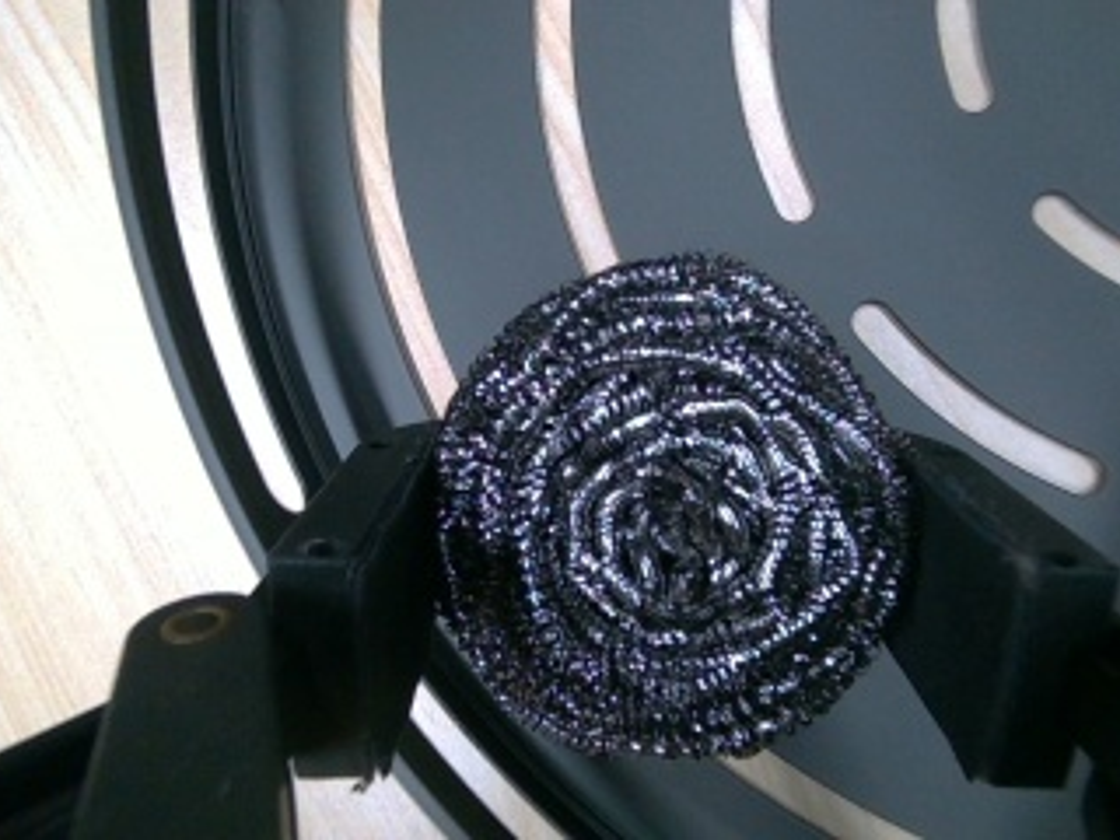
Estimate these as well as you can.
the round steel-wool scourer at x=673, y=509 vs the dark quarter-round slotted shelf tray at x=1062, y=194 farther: the dark quarter-round slotted shelf tray
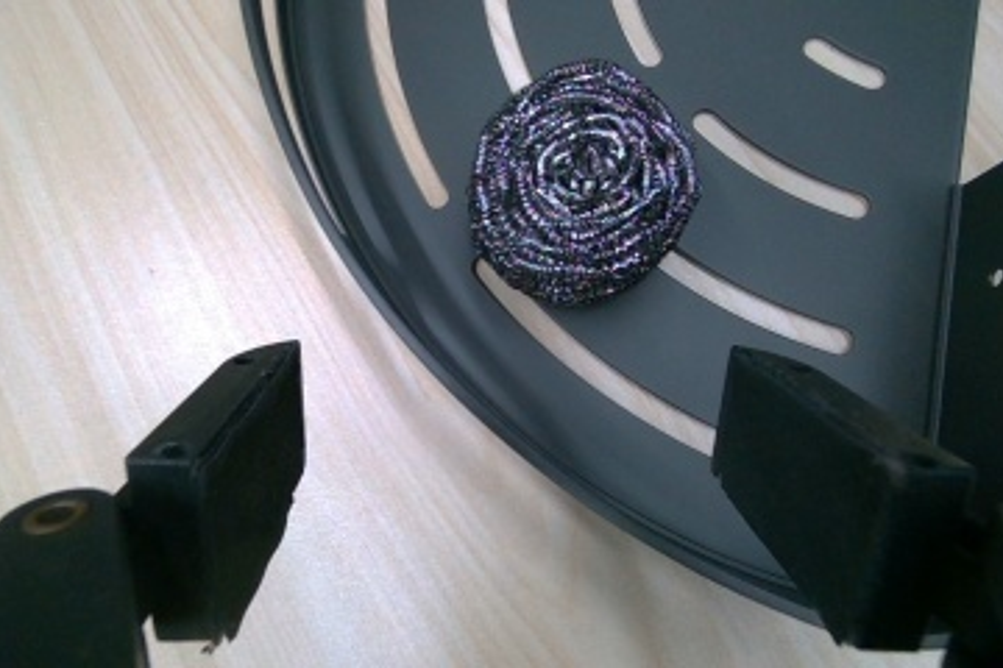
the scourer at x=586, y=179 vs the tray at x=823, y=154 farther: the tray
